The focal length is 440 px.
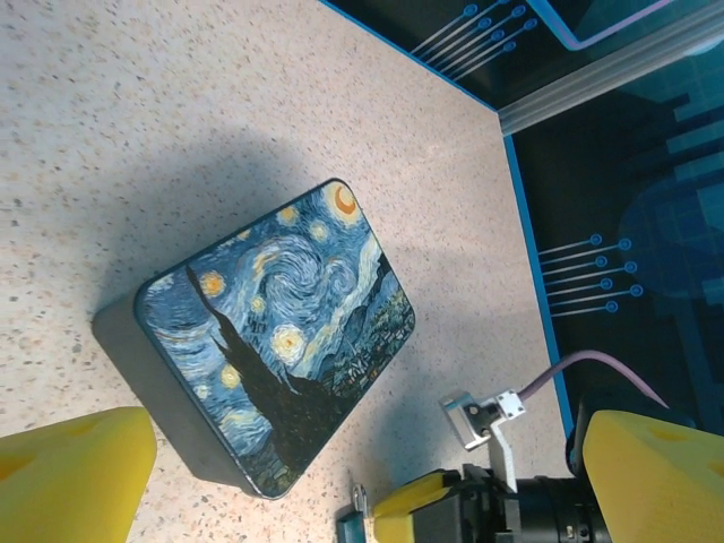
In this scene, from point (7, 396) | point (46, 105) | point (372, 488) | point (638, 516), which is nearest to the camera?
point (638, 516)

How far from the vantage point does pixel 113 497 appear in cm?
8.0

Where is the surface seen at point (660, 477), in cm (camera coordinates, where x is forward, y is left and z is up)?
(7.1, -4.9, -3.4)

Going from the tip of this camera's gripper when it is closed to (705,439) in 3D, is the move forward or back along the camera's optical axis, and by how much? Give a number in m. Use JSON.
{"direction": "back", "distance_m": 0.018}

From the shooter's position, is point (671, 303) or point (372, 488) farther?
point (671, 303)

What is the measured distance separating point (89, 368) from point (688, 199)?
75.7 cm

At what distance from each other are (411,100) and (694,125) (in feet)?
1.396

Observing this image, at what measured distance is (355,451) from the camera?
14.36 inches

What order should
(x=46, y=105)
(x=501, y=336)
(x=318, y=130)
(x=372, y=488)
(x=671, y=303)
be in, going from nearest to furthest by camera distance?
1. (x=46, y=105)
2. (x=372, y=488)
3. (x=318, y=130)
4. (x=501, y=336)
5. (x=671, y=303)

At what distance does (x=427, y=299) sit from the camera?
19.18 inches

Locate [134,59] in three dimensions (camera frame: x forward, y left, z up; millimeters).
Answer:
(300, 157, 145)

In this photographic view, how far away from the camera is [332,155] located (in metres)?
0.428

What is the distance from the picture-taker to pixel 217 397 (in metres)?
0.212

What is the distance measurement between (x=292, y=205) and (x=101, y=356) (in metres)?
0.140

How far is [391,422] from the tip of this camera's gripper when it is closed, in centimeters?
32.9

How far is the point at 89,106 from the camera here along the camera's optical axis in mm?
271

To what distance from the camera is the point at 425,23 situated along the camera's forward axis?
0.564 meters

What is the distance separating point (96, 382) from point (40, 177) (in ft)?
0.391

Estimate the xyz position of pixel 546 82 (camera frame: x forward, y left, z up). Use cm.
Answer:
(73.6, -31.2, 31.8)

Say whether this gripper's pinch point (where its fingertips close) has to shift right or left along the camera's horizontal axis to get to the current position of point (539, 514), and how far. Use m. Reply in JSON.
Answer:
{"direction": "right", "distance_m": 0.124}

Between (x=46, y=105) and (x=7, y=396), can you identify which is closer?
(x=7, y=396)

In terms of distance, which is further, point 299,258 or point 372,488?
point 372,488

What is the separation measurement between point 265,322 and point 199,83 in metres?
0.208

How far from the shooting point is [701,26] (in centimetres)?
61.1

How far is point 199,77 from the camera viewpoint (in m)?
0.336

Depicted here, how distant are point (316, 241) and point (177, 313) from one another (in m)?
0.103

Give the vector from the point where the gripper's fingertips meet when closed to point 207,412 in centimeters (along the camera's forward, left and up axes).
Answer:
(11.4, 7.4, -3.3)
